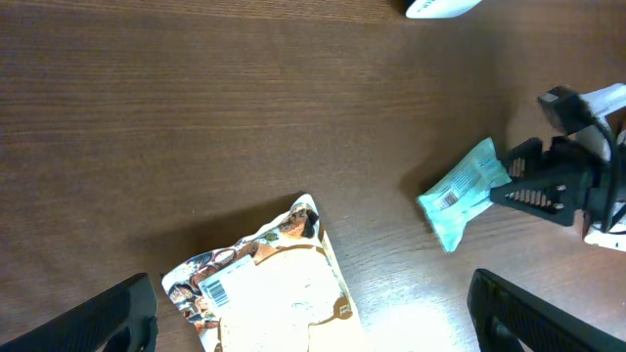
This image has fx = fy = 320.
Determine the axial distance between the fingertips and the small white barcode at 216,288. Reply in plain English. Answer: The forward offset of the small white barcode at 216,288 from the gripper's fingertips along the gripper's pointing direction is 13.0 centimeters.
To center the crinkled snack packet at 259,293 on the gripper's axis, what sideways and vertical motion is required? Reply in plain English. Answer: The sideways and vertical offset from the gripper's axis to the crinkled snack packet at 259,293 is 5.0 centimeters to the left and 15.1 centimeters down.
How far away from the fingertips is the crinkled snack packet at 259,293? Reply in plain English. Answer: Straight-line range from the fingertips to the crinkled snack packet at 259,293: 21.3 centimeters.
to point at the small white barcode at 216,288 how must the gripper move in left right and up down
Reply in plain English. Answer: Centering the claw on the small white barcode at 216,288 means moving it 8.4 centimeters to the left and 13.4 centimeters down.
